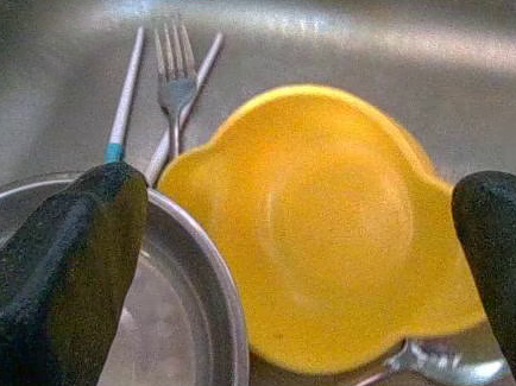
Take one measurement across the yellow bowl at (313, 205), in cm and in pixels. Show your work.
Actual size ~ 10.3 cm
Opposite edges: (252, 100), (394, 343)
Size in the image = sqrt((394 - 252)**2 + (343 - 100)**2) = 281 px
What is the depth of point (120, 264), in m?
0.09
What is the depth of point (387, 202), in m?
0.19
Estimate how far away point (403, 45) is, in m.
0.27
